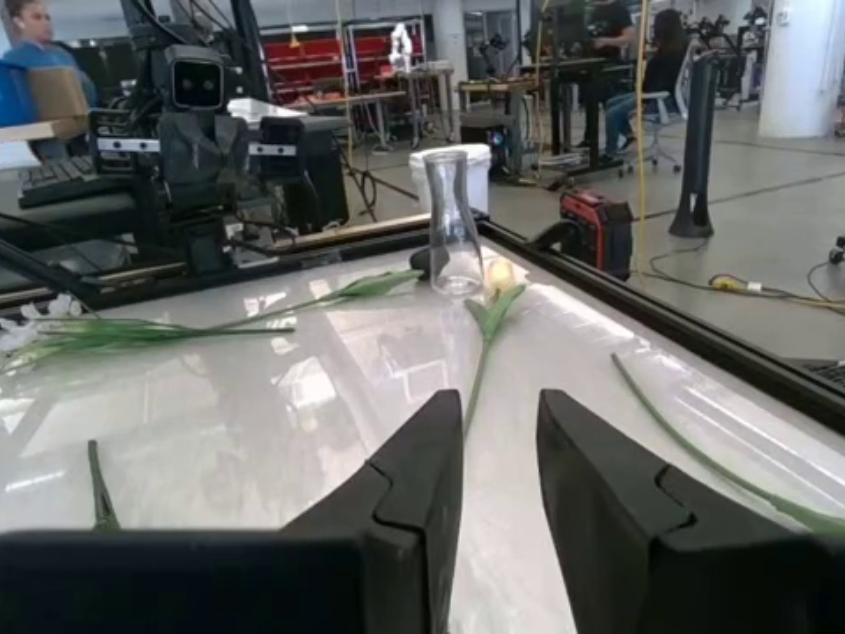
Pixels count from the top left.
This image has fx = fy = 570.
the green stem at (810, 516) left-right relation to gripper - right
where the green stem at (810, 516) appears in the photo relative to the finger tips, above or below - below
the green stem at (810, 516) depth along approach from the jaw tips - 12.7 cm
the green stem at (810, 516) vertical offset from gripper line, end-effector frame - down 13.0 cm
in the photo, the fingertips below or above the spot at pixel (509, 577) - above
